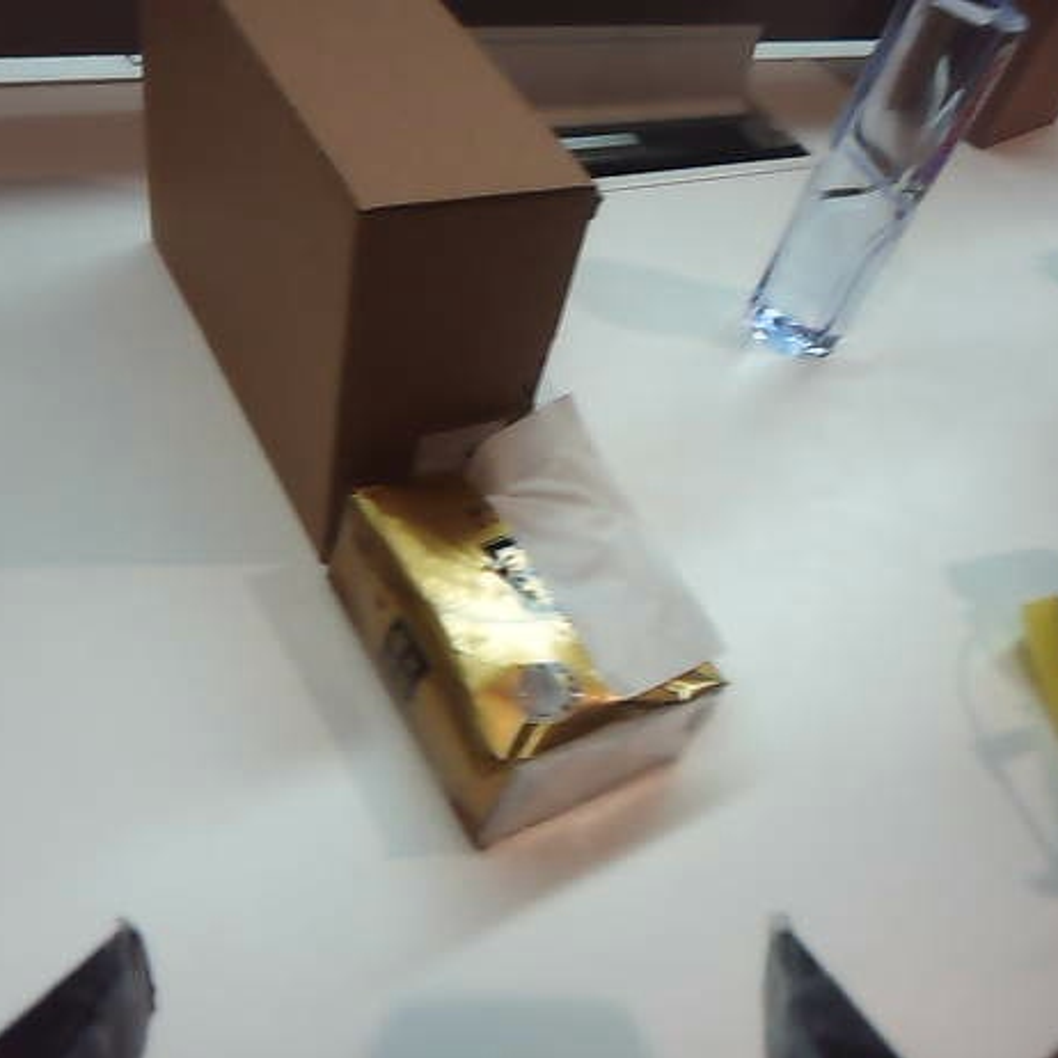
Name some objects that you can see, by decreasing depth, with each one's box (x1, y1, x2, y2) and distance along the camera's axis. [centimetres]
clear glass: [749, 0, 1028, 355]; 51.6 cm
gold cardboard box: [330, 476, 724, 847]; 35.9 cm
brown cardboard box: [142, 0, 595, 554]; 32.7 cm

